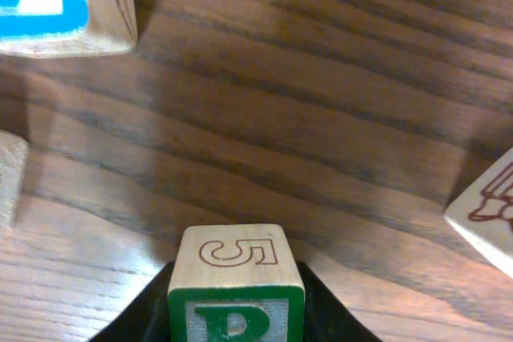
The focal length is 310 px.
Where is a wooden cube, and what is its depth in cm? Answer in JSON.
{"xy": [236, 293], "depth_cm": 6.9}
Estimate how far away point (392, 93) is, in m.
0.085
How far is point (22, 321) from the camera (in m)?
0.103
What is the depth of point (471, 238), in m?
0.088
